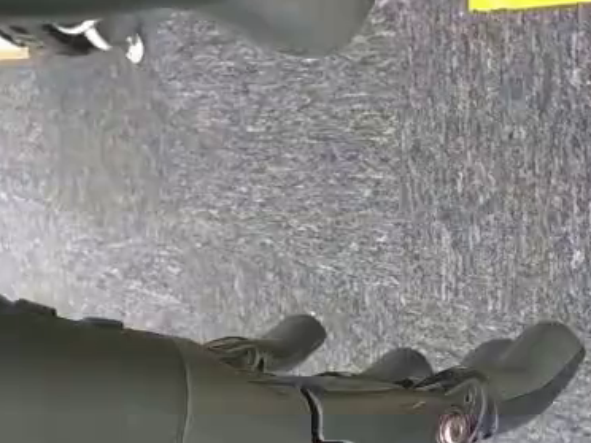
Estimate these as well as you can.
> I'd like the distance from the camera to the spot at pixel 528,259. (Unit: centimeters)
69.1
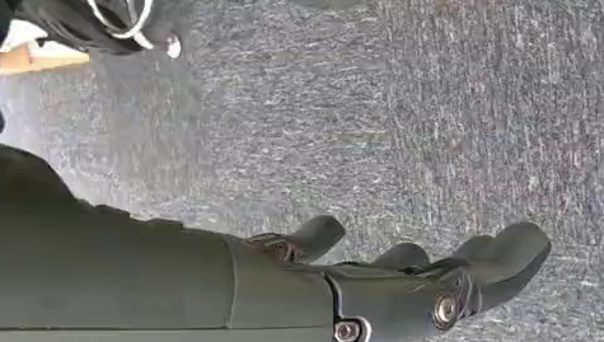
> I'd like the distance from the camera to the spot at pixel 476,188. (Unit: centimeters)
71.4
